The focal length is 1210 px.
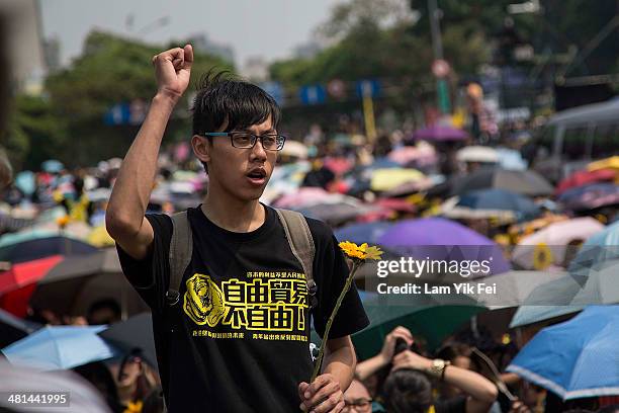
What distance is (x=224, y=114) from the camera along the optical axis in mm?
2949

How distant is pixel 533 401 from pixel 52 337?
263cm

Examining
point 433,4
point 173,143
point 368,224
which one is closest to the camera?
point 368,224

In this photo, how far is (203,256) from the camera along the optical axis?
2.84m

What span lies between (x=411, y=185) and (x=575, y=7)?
3300cm

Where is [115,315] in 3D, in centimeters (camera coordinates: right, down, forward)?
(-136, 76, 851)

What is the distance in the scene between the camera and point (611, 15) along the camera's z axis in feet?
155

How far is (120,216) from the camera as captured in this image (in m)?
2.61

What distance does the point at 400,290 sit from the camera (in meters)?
4.10

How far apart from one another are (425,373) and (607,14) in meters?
44.6

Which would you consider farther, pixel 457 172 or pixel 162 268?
pixel 457 172

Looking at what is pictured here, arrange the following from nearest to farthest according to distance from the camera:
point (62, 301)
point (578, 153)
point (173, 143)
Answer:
point (62, 301)
point (578, 153)
point (173, 143)

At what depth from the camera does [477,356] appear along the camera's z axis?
566 cm

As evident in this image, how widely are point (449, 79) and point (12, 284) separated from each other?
53791 mm

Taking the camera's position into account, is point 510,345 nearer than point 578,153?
Yes

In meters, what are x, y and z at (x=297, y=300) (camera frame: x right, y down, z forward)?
(-0.03, 0.22, 2.87)

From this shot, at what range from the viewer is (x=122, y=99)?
262 feet

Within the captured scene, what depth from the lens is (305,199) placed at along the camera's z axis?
1511 cm

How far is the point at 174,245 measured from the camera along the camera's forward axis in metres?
2.82

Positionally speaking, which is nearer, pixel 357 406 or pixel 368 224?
pixel 357 406

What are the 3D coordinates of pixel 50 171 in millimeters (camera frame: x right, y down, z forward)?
(-8627, -1160, 40281)

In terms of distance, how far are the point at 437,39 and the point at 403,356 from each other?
5741cm

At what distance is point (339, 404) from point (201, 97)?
85cm
